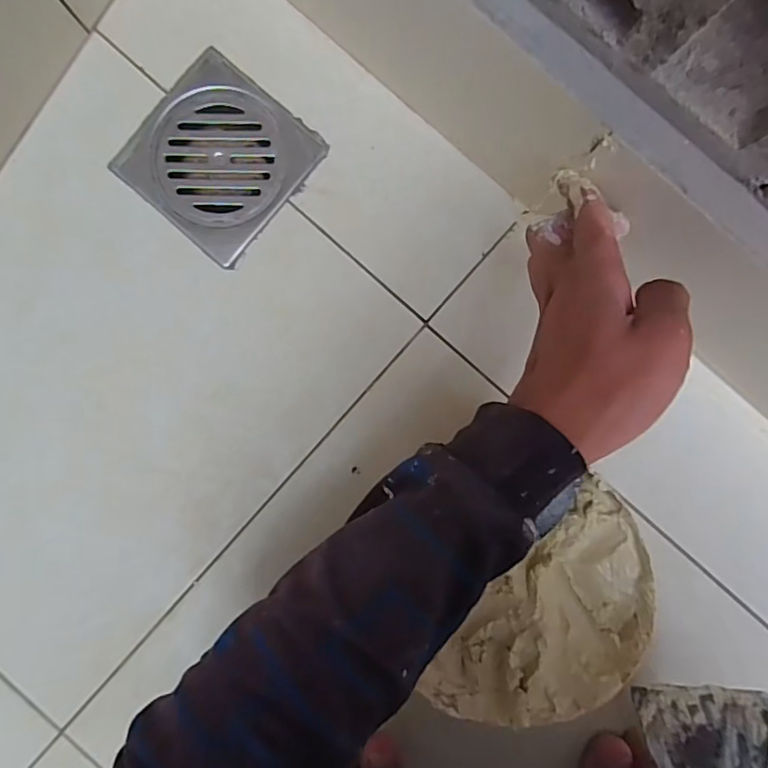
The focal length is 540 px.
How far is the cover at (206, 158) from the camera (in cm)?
39.5
